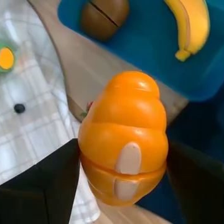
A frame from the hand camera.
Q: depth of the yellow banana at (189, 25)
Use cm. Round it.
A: From where the picture was taken, the yellow banana at (189, 25) is about 22 cm away.
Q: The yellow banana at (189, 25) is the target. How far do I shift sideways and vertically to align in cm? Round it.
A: Lining the jaws up with the yellow banana at (189, 25) requires a translation of 8 cm right and 7 cm up.
